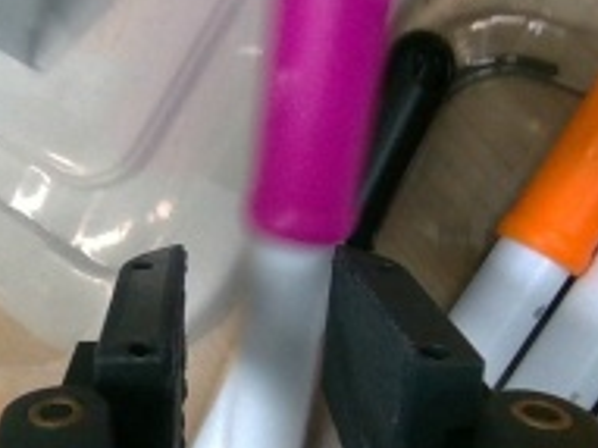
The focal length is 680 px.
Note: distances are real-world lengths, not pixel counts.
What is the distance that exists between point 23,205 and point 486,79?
0.390ft

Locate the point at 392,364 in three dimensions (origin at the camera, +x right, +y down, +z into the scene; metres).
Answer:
(0.011, 0.016, 0.080)

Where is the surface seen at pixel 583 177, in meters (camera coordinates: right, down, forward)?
(0.052, -0.008, 0.137)

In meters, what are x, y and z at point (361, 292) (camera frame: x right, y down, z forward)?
(0.008, 0.009, 0.092)

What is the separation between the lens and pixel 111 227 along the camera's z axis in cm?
17.1

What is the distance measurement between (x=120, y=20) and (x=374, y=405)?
0.129 metres

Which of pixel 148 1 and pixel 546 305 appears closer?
pixel 546 305

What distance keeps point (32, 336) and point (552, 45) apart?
0.144 meters

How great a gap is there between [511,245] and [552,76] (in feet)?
0.142

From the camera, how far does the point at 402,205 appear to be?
0.535ft

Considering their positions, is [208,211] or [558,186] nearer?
[558,186]

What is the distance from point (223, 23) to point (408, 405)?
0.120 metres

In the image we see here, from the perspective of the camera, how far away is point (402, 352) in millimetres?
78

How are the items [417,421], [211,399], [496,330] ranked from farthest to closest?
[211,399] → [496,330] → [417,421]

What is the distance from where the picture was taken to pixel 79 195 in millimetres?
174

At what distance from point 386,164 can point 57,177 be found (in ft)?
0.279

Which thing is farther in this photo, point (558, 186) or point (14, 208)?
point (14, 208)

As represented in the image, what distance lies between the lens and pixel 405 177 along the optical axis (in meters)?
0.161

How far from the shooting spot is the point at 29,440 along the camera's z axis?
6.2 cm

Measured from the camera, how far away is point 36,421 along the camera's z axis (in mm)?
65

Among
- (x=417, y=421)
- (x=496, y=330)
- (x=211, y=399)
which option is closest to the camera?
(x=417, y=421)

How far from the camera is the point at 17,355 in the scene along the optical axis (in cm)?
17.6

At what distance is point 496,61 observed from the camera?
0.163 m
